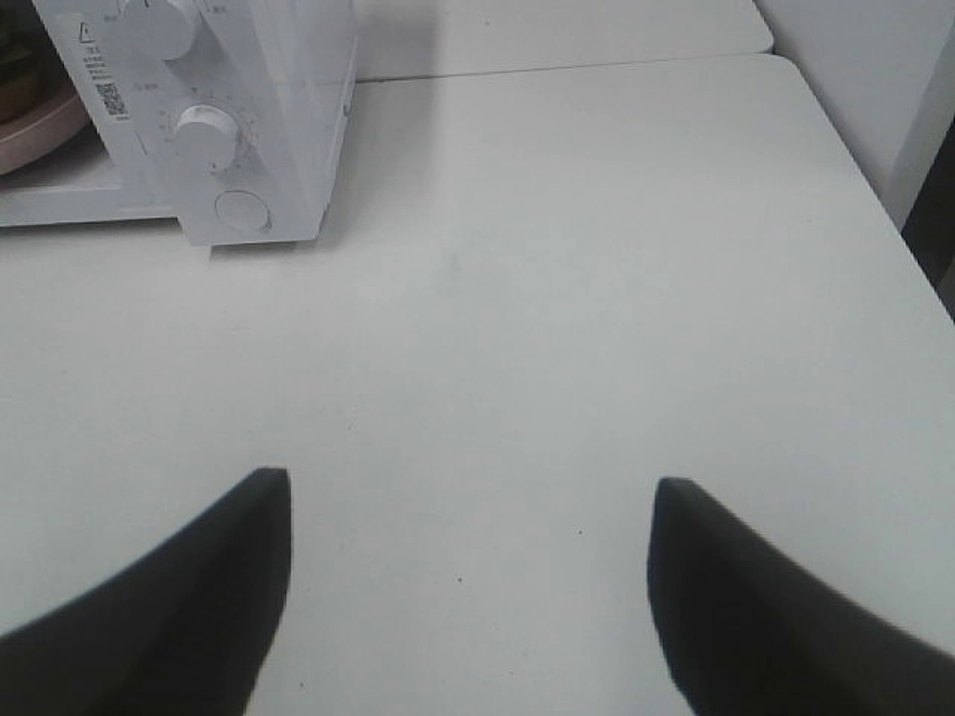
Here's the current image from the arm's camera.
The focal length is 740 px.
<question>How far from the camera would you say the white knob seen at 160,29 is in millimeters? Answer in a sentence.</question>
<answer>By my estimate, the white knob seen at 160,29 is 401 mm from the camera.</answer>
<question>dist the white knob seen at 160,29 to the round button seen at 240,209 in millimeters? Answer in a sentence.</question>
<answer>Measured in 3D, the distance from the white knob seen at 160,29 to the round button seen at 240,209 is 135 mm.</answer>
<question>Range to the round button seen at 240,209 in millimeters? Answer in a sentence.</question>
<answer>Measured from the camera, the round button seen at 240,209 is 511 mm away.</answer>
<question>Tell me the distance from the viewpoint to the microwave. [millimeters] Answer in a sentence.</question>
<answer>The z-distance from the camera to the microwave is 448 mm.</answer>
